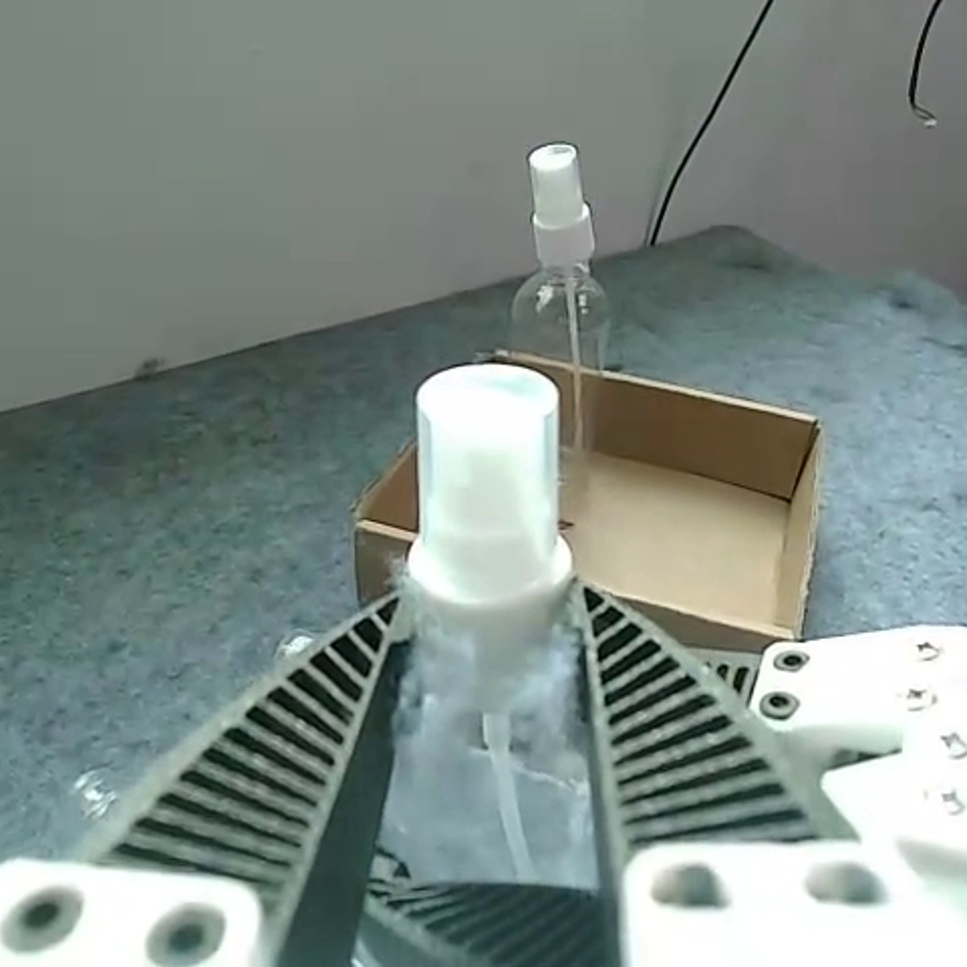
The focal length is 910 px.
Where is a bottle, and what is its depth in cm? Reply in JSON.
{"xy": [561, 317], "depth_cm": 37.1}
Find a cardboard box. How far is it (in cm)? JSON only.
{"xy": [696, 528], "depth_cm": 39.6}
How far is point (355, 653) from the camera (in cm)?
11.9
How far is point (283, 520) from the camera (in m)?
0.390
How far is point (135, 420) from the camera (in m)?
0.450
